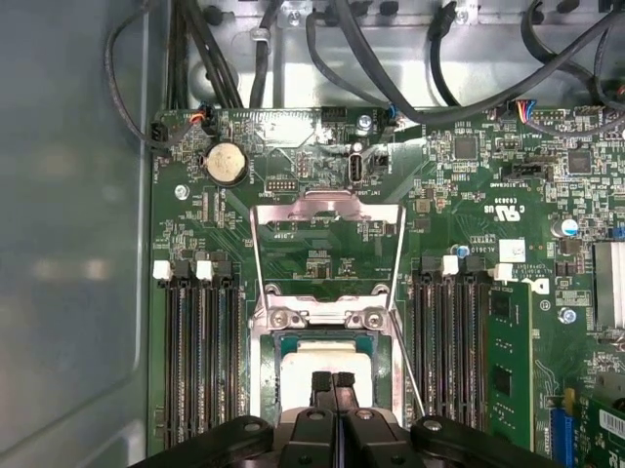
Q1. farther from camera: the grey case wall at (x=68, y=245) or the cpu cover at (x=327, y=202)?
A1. cpu cover

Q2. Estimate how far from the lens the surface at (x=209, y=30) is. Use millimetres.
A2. 211

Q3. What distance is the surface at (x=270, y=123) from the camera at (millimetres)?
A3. 202

